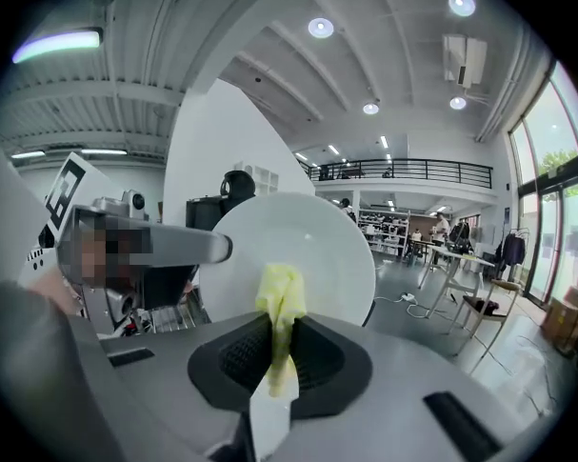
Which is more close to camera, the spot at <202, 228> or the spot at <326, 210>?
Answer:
Closer: the spot at <326, 210>
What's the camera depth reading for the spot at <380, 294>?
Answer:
Maybe 163.2 cm.
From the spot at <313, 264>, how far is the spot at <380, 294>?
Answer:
About 210.1 cm.
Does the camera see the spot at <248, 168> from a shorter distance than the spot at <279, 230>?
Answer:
no
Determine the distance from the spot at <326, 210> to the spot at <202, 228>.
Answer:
About 146.9 cm apart.
